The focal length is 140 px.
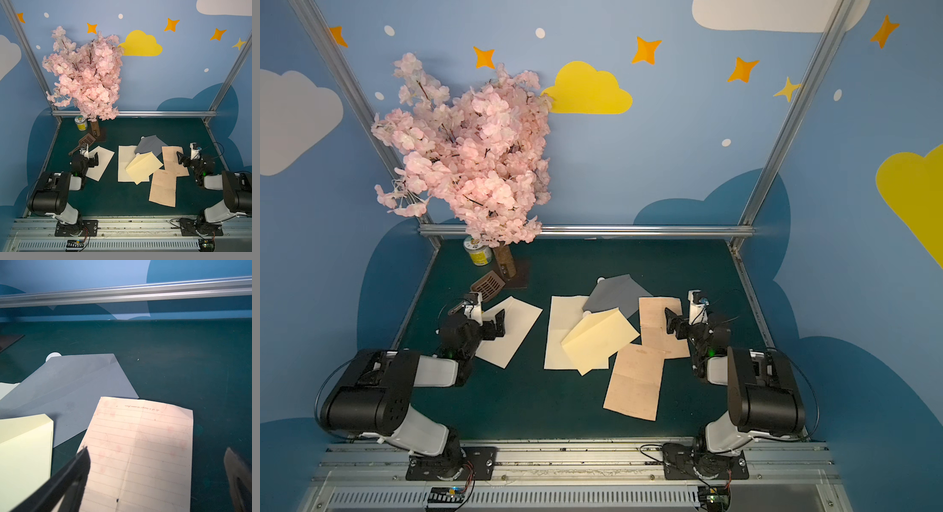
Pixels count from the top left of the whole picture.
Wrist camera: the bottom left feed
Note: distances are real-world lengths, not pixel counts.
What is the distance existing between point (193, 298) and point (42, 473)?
0.444m

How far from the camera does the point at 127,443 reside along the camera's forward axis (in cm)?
19.9

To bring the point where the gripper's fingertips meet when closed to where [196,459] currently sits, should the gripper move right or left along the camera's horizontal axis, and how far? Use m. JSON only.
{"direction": "right", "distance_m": 0.065}

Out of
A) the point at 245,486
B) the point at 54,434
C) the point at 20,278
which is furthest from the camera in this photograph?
the point at 20,278

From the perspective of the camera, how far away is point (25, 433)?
0.255 metres

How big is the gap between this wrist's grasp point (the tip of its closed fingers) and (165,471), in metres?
0.086

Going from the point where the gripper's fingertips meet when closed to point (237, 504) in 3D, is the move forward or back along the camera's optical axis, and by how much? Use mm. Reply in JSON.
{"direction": "back", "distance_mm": 25}

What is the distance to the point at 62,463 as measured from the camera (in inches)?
8.21

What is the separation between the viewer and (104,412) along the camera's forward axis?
9.48 inches

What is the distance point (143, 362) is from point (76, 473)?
0.239 m

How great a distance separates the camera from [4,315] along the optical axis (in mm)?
658

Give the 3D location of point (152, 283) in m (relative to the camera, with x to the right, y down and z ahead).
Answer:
(0.068, -0.246, 0.344)

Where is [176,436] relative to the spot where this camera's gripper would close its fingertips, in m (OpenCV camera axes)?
(0.047, 0.015, 0.082)

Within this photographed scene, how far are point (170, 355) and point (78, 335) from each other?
298 millimetres

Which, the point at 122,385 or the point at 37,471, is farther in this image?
the point at 122,385

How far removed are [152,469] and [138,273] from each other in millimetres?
416

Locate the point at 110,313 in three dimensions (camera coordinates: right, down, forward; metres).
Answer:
(-0.048, -0.222, 0.471)

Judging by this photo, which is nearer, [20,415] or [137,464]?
[137,464]

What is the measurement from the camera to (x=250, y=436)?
155 millimetres

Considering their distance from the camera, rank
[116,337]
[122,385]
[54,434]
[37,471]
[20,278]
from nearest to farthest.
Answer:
1. [37,471]
2. [54,434]
3. [122,385]
4. [116,337]
5. [20,278]

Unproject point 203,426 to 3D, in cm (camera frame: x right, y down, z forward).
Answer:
(10.7, 5.3, 18.2)

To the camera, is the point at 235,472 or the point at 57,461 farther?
the point at 57,461

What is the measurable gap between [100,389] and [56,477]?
0.197 meters

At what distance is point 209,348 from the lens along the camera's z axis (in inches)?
10.98

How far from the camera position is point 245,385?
0.658 feet

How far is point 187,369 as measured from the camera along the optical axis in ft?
0.839

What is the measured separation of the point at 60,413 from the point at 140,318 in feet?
1.096
